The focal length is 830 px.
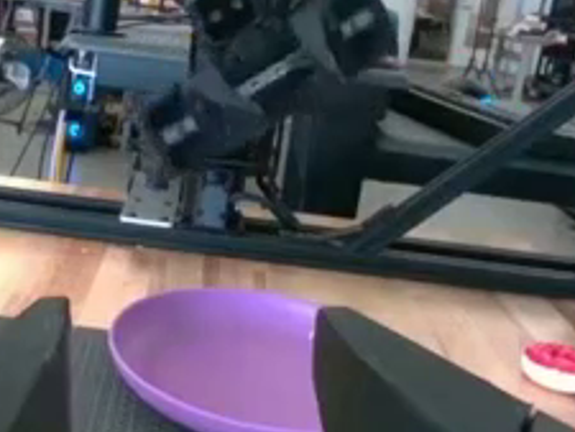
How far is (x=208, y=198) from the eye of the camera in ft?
2.205

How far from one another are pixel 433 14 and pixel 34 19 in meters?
1.799

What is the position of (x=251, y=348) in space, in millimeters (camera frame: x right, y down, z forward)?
(-24, 81, 512)

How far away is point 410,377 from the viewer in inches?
3.48

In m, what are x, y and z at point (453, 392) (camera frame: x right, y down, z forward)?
(0.015, 0.017, 0.085)

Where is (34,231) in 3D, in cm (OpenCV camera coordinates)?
(-19.6, 1.2, 61.9)

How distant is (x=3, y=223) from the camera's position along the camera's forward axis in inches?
24.51

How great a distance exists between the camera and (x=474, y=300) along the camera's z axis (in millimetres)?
671

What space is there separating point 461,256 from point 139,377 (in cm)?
39.4

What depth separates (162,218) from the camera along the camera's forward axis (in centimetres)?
67.2

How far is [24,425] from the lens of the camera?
7.2 cm

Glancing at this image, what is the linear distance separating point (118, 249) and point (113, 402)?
0.226 m

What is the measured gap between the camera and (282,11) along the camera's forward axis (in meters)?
0.559

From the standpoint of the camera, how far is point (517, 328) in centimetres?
63.5

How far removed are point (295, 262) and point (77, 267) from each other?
7.16 inches

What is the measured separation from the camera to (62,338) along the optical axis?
9.1cm
